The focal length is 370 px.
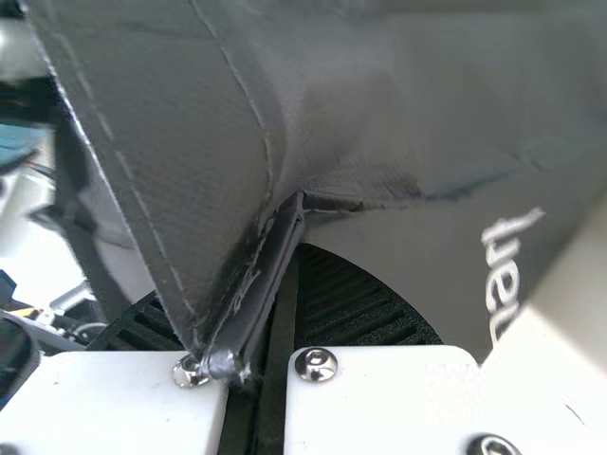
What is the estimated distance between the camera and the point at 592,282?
0.916 feet

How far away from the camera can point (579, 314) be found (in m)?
0.278

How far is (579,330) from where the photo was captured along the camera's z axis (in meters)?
0.273

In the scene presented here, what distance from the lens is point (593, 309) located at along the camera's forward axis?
0.272 meters

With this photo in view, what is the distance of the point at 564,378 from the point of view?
0.268 meters

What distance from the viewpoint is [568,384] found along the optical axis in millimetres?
265

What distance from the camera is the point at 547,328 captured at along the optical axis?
0.959 ft
